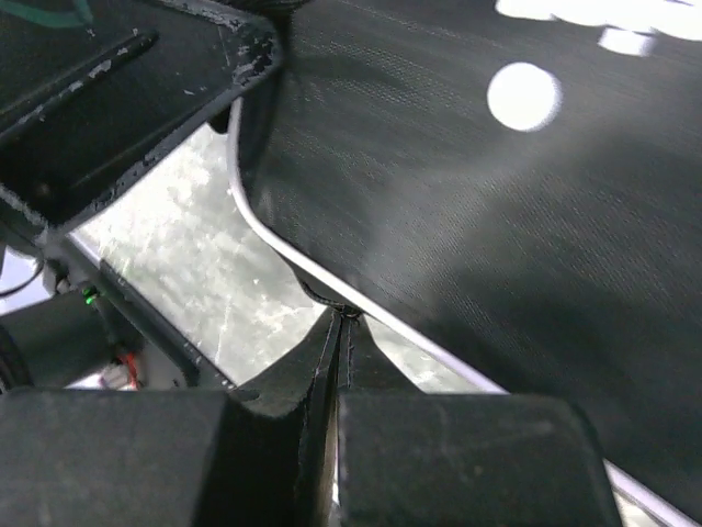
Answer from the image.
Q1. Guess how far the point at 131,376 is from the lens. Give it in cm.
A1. about 32.0 centimetres

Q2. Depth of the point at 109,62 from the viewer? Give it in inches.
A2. about 4.0 inches

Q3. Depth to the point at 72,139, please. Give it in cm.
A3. about 10.3 centimetres

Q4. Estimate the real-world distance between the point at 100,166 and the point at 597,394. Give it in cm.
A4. about 13.6 centimetres

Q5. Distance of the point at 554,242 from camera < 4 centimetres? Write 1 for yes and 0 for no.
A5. 0

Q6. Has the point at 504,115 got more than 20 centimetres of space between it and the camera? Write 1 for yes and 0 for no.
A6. 0

